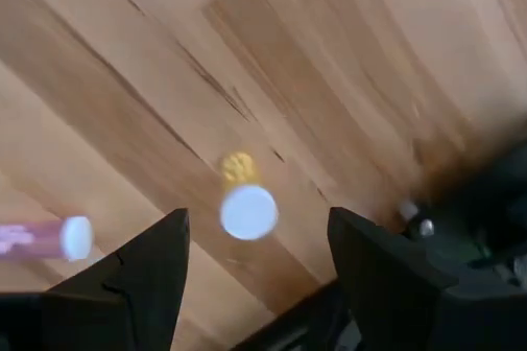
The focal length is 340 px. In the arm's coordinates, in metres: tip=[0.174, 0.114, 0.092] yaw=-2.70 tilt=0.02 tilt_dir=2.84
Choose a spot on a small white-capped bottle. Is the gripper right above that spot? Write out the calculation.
Small white-capped bottle: at (247, 209)
Going straight down, the gripper lands at: (245, 128)
Error right in the image ≈ -0.002 m
Error up in the image ≈ -0.020 m
Image right, in the arm's axes = (cos(yaw), sin(yaw)) = (cos(-2.70), sin(-2.70)) = (-0.904, -0.427)
Image up, in the arm's axes = (-sin(yaw), cos(yaw)) = (0.427, -0.904)
Move = error right × image right + error up × image up = -0.002 × (-0.904, -0.427) + (-0.020) × (0.427, -0.904) = (-0.007, 0.019) m
Target = tip + move = (0.174, 0.114) + (-0.007, 0.019) = (0.167, 0.133) m
Distance to move = √((-0.007)² + 0.019²) = 0.02025 m
Lined up (within 0.02 m)? 0.02025 ≥ 0.02, so no
